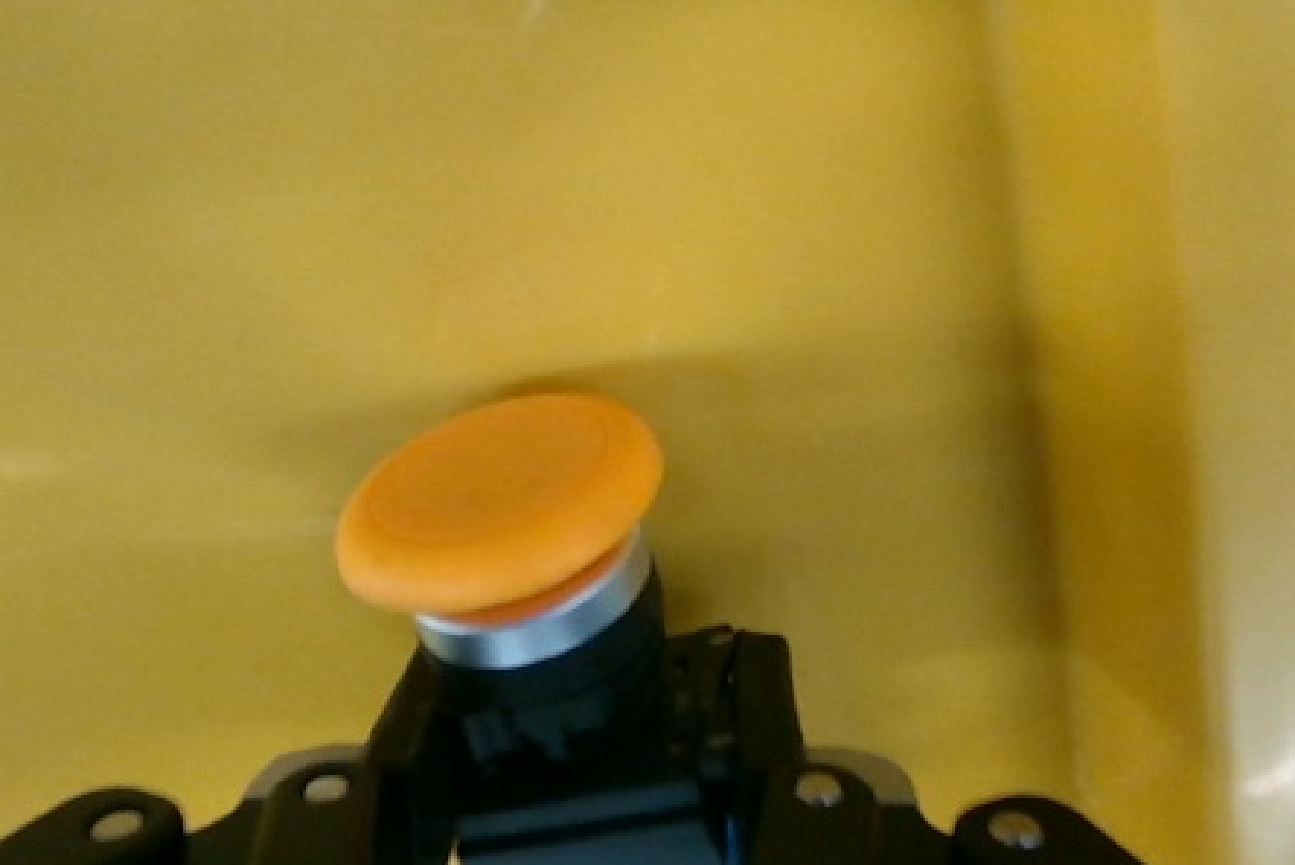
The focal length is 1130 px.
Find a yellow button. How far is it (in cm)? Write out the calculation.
Location: (510, 502)
Opposite edges: (339, 558), (658, 458)
Size in pixels = sqrt((658 - 339)^2 + (558 - 458)^2) = 334 px
Actual size ≈ 3.9 cm
Distance = focal length * actual size / size in pixels = 1130 * 3.9 / 334 = 13.2 cm
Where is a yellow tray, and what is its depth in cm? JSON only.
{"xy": [737, 10], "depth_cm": 13.4}
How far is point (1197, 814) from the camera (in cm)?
16.0
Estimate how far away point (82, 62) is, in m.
0.137
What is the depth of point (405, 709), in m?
0.136
